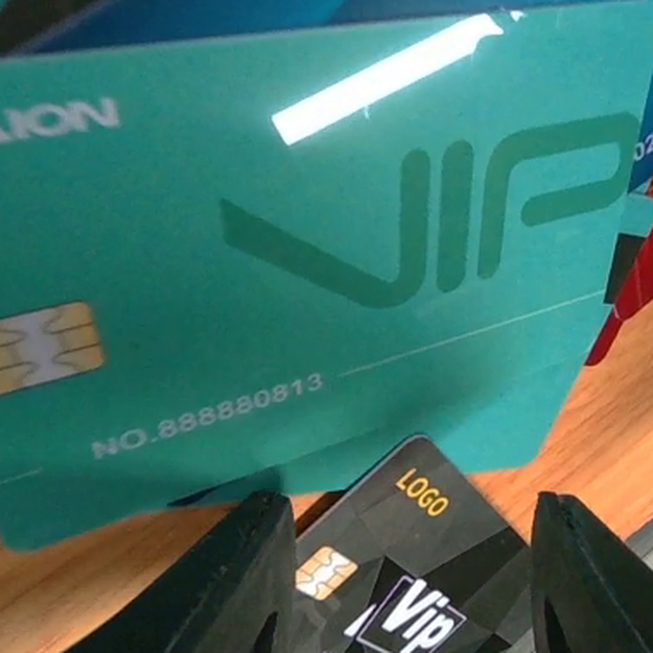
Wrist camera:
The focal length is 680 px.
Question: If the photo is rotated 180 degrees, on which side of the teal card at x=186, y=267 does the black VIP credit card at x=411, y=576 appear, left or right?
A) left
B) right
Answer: A)

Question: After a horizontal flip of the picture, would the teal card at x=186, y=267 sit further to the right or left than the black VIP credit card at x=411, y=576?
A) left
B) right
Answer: B)

